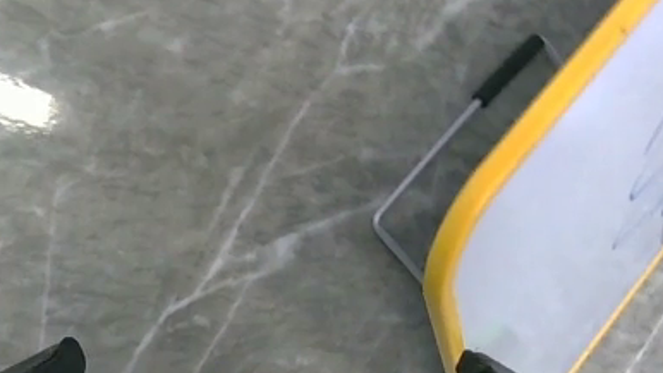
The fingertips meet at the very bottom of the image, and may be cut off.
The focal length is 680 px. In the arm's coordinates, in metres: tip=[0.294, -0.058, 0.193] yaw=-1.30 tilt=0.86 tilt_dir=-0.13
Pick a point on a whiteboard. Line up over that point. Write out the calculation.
Whiteboard: at (581, 200)
Where the gripper would land: (125, 280)
Error right in the picture ≈ 0.116 m
Error up in the picture ≈ 0.038 m
Picture right, in the arm's axes = (cos(yaw), sin(yaw)) = (cos(-1.30), sin(-1.30)) = (0.267, -0.964)
Picture up, in the arm's axes = (-sin(yaw), cos(yaw)) = (0.964, 0.267)
Move = error right × picture right + error up × picture up = 0.116 × (0.267, -0.964) + 0.038 × (0.964, 0.267) = (0.068, -0.102) m
Goal = tip + move = (0.294, -0.058) + (0.068, -0.102) = (0.362, -0.160) m
Length of the move = √(0.068² + (-0.102)²) = 0.123 m
Lined up before the move (within 0.02 m)? 0.123 ≥ 0.02, so no
